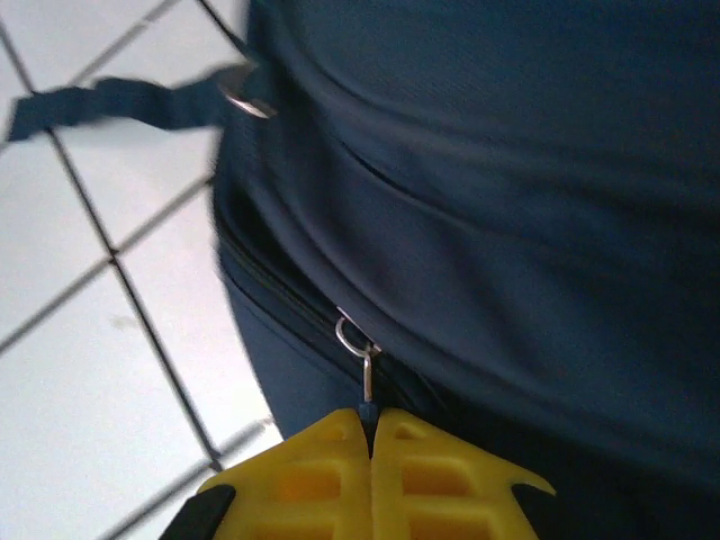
camera to point (222, 18) distance pls -> About 20.8 cm.
Tell me the distance from the viewpoint to point (486, 426). -> About 11.3 cm.
Give me the range from the camera to point (577, 410). -> About 10.6 cm.
If I'm looking through this camera, how far away is point (577, 456)? -> About 10.7 cm.
5.5 cm: is point (324, 336) farther than that from the camera? (yes/no) -> Yes.
Which one is more distant from the lens: point (327, 68) or point (534, 182)? -> Point (327, 68).
